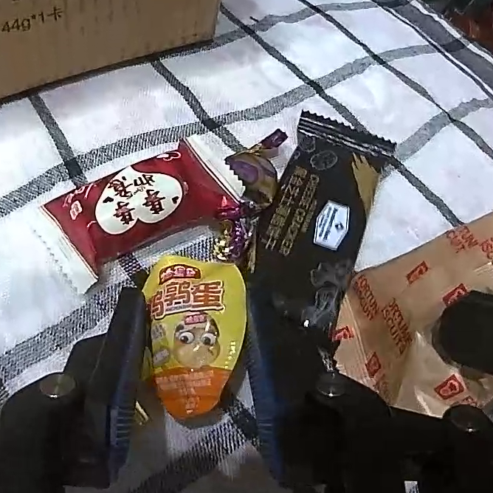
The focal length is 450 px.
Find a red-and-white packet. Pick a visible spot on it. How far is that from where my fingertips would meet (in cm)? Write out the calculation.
Where the fingertips would meet: pixel (192, 304), depth ≈ 13.1 cm
Red-and-white packet: pixel (151, 198), depth ≈ 13.6 cm
Forward = object depth - fingertip depth = 13.6 - 13.1 = 0.5 cm
Right of the fingertips ≈ -1.2 cm
Down from the fingertips ≈ -3.1 cm
Distance = √(forward² + right² + down²) = √(0.5² + (-1.2)² + (-3.1)²) = 3.4 cm
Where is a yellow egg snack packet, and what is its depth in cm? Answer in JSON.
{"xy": [196, 302], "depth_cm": 12.0}
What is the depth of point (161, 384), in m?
0.110
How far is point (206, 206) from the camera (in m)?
0.141
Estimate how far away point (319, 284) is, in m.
0.137
